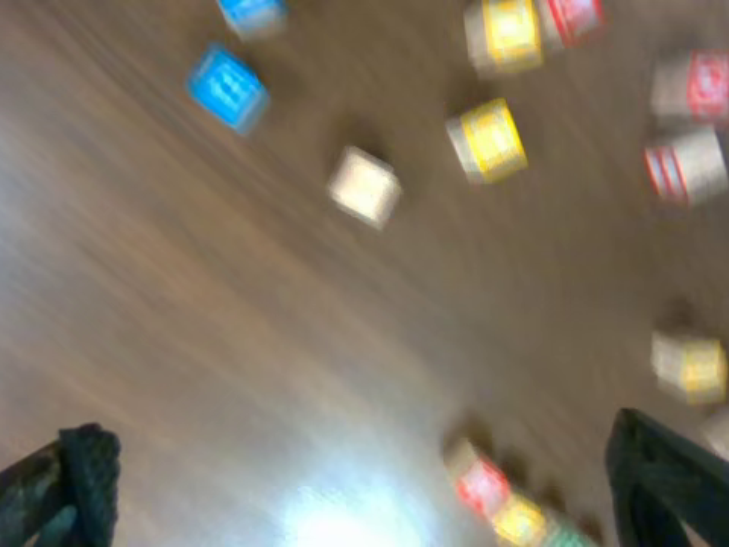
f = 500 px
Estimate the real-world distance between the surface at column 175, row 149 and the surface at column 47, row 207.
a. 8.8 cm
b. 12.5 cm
a.
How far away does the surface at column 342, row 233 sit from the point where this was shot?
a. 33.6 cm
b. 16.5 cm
a.
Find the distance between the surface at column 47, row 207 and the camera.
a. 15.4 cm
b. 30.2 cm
b.
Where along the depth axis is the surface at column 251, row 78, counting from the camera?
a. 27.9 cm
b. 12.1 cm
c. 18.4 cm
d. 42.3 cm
a.
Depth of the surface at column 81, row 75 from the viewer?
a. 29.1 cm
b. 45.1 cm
a.
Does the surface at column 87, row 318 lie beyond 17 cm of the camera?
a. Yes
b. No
a.
